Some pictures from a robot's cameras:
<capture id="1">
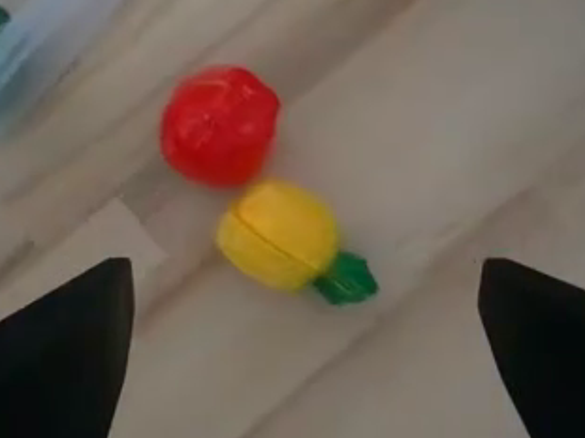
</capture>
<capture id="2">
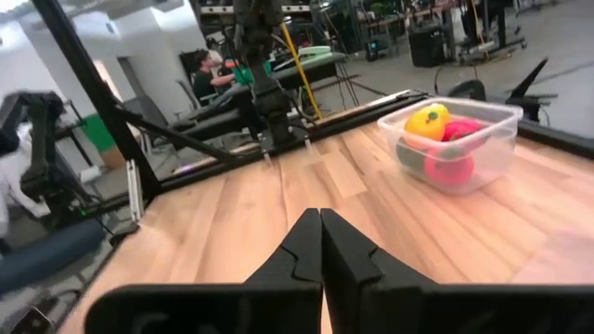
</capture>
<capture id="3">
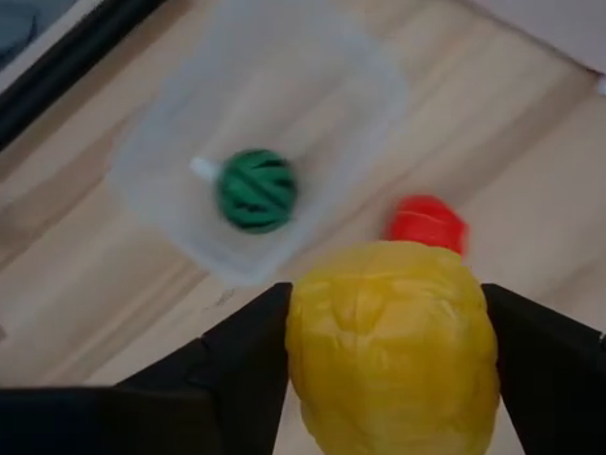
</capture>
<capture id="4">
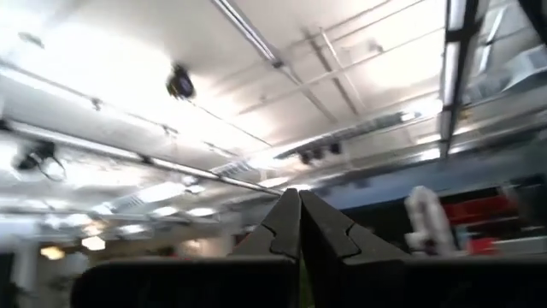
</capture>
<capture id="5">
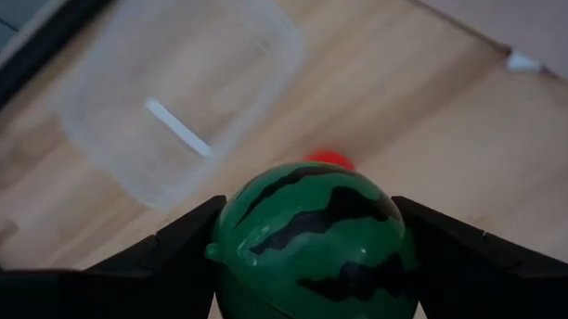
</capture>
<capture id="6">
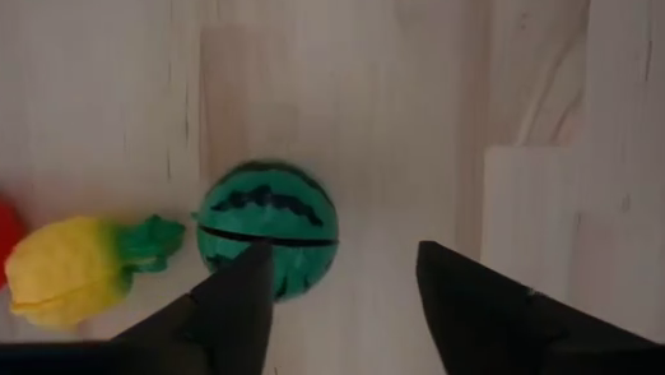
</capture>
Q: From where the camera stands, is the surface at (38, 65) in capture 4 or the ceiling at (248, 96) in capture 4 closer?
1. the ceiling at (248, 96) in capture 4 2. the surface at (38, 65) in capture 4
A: 2
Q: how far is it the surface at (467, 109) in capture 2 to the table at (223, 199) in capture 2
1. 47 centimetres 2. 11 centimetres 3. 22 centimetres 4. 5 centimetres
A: 1
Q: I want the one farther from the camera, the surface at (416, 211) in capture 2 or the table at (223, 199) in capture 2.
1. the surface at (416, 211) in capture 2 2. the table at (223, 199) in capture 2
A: 2
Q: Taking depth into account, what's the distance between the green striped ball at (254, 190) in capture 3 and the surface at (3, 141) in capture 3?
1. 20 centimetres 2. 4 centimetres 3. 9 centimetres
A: 1
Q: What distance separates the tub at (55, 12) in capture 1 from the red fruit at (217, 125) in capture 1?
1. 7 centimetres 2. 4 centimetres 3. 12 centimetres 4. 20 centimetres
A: 3
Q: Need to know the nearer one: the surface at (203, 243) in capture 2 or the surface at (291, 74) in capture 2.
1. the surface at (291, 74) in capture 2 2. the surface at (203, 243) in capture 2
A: 2
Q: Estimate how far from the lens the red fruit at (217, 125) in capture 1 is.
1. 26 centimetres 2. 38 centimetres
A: 1
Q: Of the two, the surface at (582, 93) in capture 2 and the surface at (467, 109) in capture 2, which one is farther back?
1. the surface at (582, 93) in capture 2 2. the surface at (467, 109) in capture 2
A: 1
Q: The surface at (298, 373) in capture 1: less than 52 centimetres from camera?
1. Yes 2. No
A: 1
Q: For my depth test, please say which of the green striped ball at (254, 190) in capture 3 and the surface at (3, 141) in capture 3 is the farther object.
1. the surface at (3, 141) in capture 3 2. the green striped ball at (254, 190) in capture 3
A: 1
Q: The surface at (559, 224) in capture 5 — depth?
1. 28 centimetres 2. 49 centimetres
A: 1
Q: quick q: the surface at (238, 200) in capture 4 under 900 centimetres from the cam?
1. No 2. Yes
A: 2
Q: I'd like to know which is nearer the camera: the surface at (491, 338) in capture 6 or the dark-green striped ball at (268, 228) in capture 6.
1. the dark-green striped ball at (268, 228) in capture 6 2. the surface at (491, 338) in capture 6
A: 2
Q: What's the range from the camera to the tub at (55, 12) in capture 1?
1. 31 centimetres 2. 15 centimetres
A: 1
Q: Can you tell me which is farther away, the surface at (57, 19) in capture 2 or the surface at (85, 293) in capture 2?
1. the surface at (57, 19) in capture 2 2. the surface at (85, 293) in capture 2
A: 1
